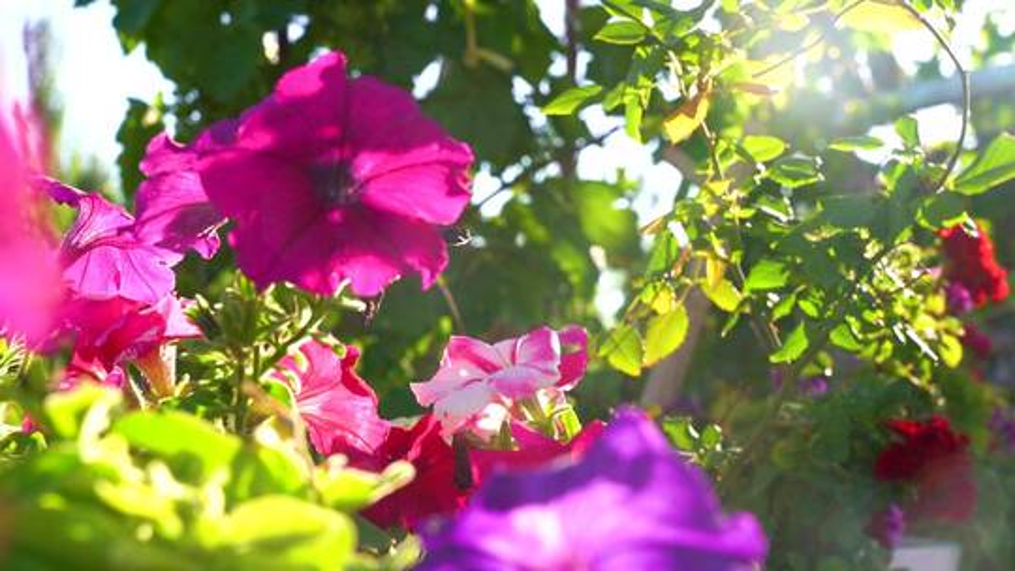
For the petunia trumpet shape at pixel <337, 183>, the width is 82 millimeters.
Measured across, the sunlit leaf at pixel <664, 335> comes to 18 millimeters.
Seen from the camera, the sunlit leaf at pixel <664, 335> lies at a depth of 1031 millimeters.
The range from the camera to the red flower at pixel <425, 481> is 691 millimeters.
